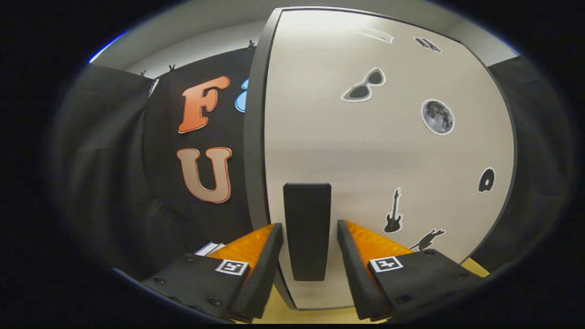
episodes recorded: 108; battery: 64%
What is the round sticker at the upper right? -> It is a grey picture of the moon.
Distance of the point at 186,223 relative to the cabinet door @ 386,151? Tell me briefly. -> 92.2 cm
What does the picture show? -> A wide-angle view of a gripper in front of a pale, sticker-covered door with a dark handle, with black curtains around it.
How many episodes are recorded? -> 108 episodes
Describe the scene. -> A two-fingered gripper with orange pads and black-and-white markers reaches toward a pale, flat panel with a dark handle. The panel is decorated with stickers, including sunglasses, a moon and a guitar. Behind it hang black curtains with large colourful letters on them.
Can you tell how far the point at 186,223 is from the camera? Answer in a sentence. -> It's 73.2 cm away.
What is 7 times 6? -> 7 times 6 is 42.
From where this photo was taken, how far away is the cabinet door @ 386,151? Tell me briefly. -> Maybe 12.7 cm.
